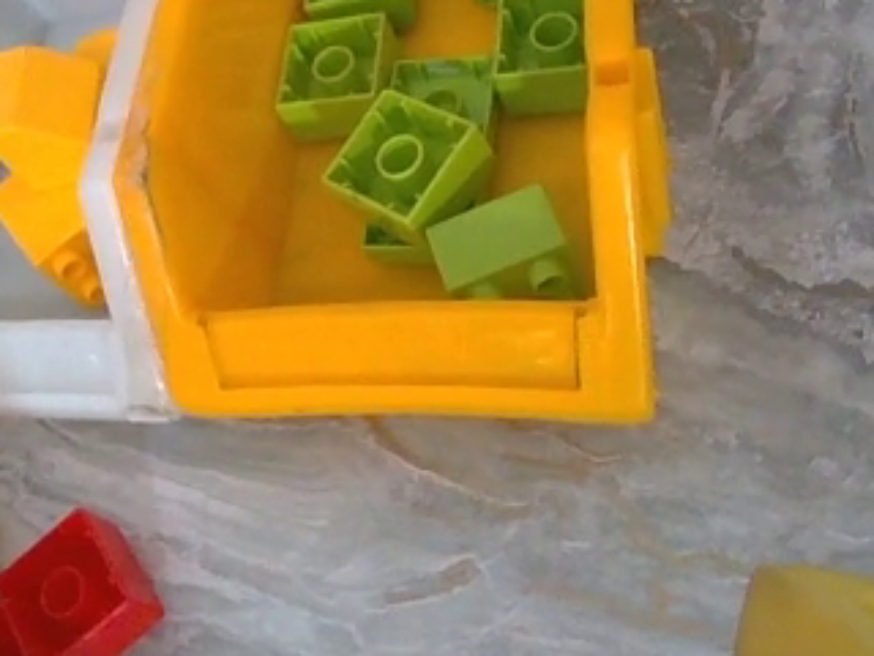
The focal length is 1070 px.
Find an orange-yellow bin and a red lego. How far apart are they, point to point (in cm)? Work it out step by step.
Orange-yellow bin: pixel (279, 318), depth ≈ 26.0 cm
Red lego: pixel (80, 602), depth ≈ 26.9 cm
Difference across the image ≈ 8.9 cm
Depth difference = 26.9 - 26.0 = 0.9 cm
Straight-line distance = sqrt(difference across the image^2 + depth difference^2) = sqrt(8.9^2 + 0.9^2) = 8.9 cm
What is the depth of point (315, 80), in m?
0.333
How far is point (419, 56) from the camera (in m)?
0.337
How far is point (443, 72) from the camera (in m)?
0.316
